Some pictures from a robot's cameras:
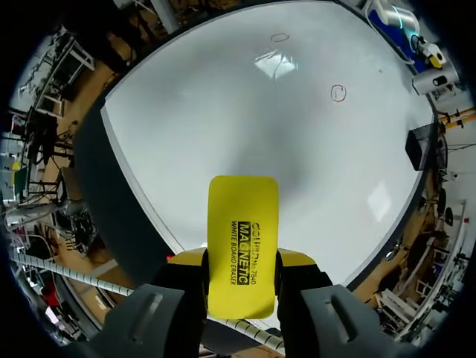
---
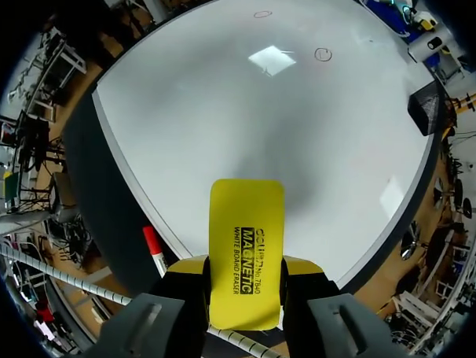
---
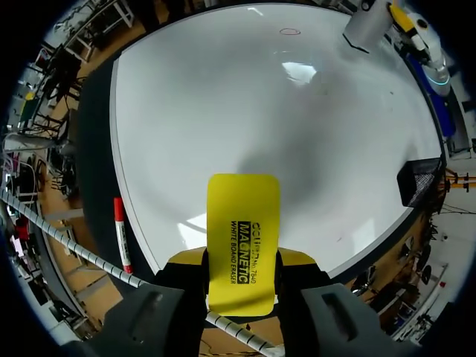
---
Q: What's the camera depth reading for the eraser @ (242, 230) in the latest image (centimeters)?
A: 9.4cm
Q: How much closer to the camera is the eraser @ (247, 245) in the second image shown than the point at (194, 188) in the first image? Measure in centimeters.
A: 10.6cm
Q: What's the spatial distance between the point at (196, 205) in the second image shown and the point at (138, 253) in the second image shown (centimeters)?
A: 12.3cm
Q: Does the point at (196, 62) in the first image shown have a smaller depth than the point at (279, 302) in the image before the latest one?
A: no
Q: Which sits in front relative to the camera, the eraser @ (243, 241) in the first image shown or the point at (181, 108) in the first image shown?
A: the eraser @ (243, 241) in the first image shown
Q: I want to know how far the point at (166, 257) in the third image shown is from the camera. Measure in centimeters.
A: 18.7cm
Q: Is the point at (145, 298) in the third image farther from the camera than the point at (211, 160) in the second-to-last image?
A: no
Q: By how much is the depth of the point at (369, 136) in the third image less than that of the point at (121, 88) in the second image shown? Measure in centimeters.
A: 3.0cm
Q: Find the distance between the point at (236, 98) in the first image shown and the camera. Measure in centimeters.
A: 19.7cm
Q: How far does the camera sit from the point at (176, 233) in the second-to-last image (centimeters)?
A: 18.3cm
